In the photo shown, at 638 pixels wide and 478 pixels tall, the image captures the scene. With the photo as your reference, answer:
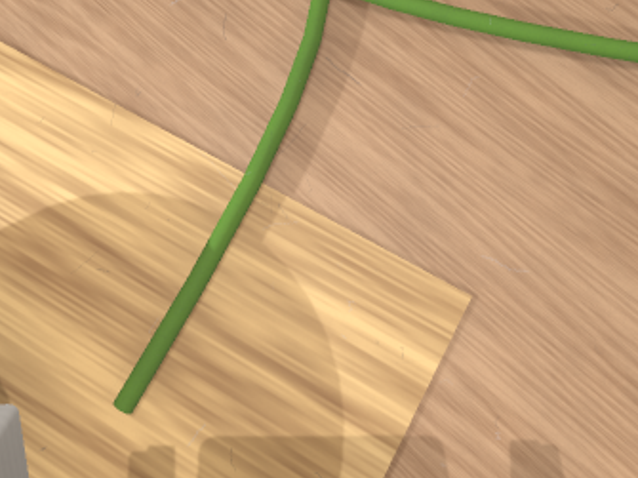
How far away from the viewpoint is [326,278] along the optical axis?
0.201 metres

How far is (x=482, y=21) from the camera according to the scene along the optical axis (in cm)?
20.5

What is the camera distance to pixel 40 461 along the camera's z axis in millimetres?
195

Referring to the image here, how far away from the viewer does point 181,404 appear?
0.196 meters

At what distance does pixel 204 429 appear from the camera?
19.5 centimetres

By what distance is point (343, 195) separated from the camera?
0.675ft

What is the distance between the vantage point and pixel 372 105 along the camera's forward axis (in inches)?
8.26

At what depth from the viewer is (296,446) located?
7.64 inches

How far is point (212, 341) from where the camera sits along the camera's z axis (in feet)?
0.652
